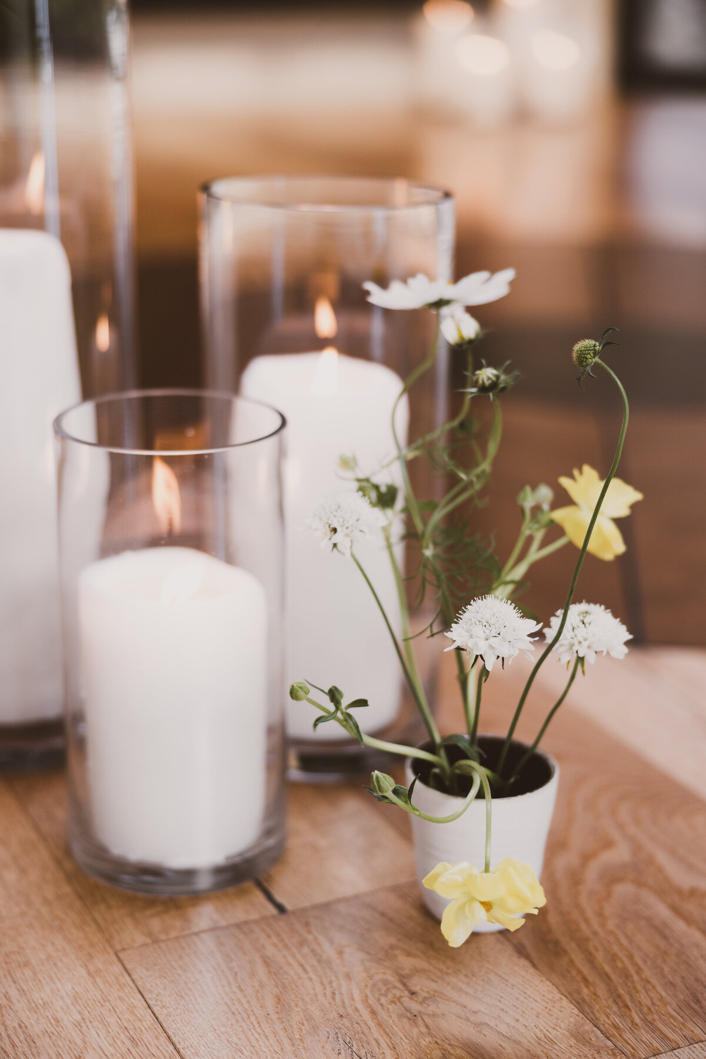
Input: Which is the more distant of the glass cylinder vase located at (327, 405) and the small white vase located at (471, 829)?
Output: the glass cylinder vase
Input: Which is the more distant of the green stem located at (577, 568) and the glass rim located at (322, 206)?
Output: the glass rim
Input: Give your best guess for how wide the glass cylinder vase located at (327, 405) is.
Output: 10.4 cm
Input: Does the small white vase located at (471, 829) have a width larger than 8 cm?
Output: no
